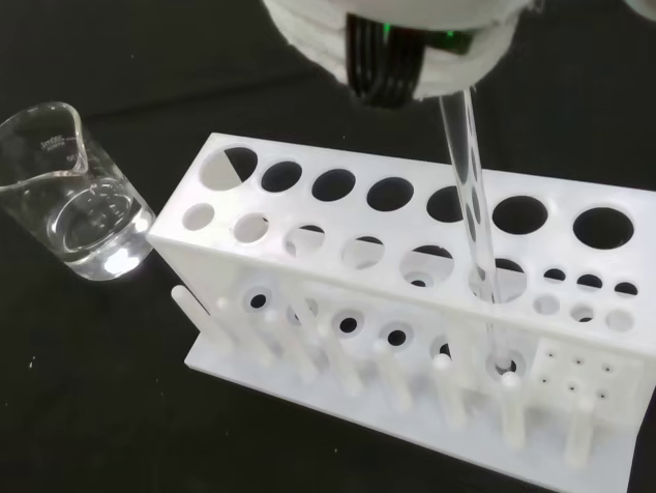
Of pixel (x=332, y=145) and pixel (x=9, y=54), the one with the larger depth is pixel (x=9, y=54).
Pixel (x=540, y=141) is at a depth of 39 cm.
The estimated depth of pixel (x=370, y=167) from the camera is 30 cm.
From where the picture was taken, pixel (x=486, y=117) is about 41 cm away.
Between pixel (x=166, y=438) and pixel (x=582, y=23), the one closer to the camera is pixel (x=166, y=438).
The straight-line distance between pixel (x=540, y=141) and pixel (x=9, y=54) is 51 cm.
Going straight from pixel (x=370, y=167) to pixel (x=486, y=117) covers 15 cm.
